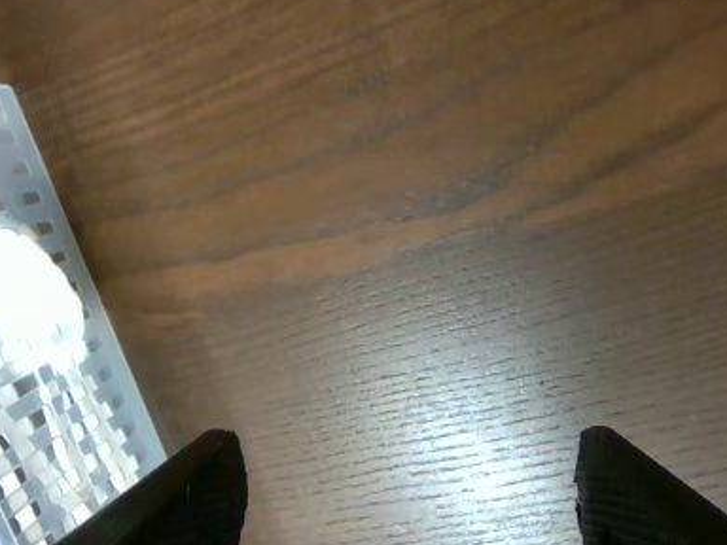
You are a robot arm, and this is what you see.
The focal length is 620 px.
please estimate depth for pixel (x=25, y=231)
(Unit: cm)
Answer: Around 26 centimeters.
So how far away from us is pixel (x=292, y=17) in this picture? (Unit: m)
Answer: About 0.23 meters from the camera.
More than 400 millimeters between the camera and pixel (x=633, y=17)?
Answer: No.
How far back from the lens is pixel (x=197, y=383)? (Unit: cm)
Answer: Estimated at 28 centimeters.
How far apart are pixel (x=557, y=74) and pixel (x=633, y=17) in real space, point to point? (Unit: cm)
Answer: ~3 centimeters
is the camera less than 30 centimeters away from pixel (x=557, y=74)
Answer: Yes.
